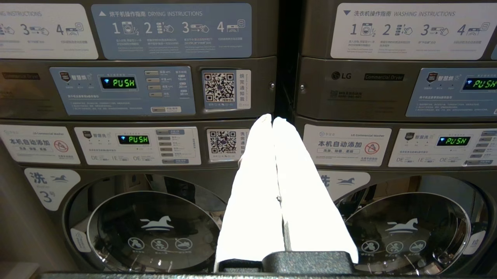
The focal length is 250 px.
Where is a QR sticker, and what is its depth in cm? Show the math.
Location: (218, 80)
Edges: (204, 87), (234, 87)
Size in pixels = 234 − 204 = 30 px
Actual size ≈ 6.3 cm
Distance = focal length × actual size / size in pixels = 250 × 6.3 / 30 = 52.5 cm
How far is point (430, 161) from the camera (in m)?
0.600
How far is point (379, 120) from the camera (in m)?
0.552
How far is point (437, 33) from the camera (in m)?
0.458
